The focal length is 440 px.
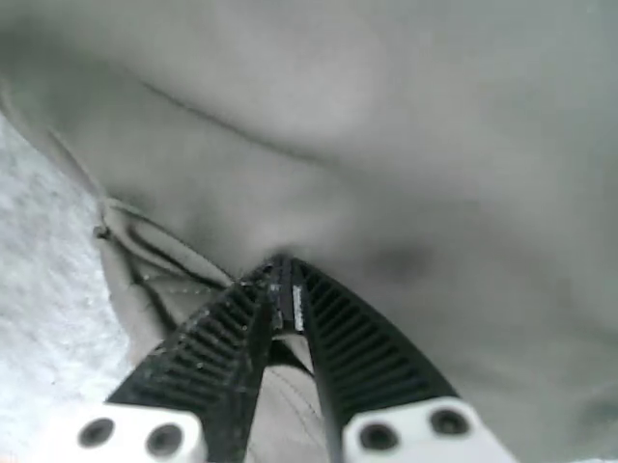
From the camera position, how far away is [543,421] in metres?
0.144

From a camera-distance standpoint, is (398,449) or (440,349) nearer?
(398,449)

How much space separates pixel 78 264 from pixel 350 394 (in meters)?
0.104

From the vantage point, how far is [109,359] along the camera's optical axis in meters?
0.169

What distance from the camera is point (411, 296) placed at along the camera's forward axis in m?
0.131

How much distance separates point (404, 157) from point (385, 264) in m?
0.033

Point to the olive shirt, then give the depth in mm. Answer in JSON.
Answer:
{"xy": [386, 116], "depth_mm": 107}

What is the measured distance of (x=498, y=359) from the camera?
13.7 cm

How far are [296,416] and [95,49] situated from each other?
0.451 ft

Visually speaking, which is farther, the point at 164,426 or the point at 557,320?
the point at 557,320

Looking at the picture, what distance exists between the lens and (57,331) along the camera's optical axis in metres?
0.164

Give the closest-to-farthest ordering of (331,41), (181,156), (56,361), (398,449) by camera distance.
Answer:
(398,449), (331,41), (181,156), (56,361)

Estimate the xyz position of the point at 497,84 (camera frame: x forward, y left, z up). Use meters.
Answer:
(0.100, -0.044, 0.032)

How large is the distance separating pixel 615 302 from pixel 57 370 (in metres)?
0.197

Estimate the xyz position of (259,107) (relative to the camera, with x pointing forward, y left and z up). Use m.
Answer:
(0.111, 0.011, 0.030)

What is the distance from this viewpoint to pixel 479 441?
0.072m

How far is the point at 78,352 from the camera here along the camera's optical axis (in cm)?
16.9

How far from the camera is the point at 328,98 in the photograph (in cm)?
10.7
